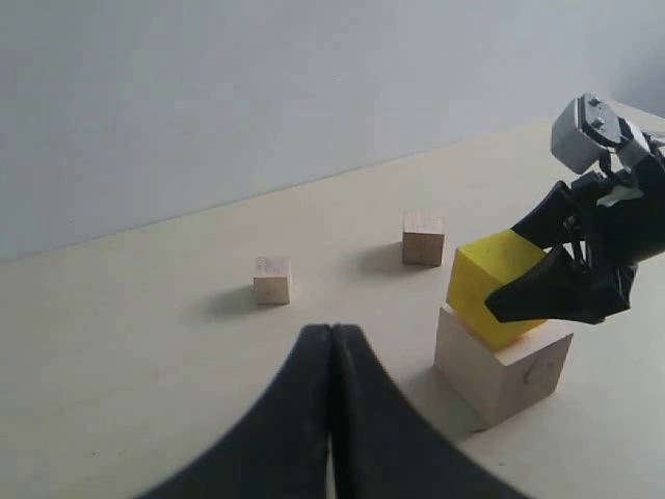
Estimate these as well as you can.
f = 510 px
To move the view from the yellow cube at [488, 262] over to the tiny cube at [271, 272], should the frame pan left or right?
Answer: left
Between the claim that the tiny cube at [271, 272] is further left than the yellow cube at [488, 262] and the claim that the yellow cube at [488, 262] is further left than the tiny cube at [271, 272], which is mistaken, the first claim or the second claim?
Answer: the second claim
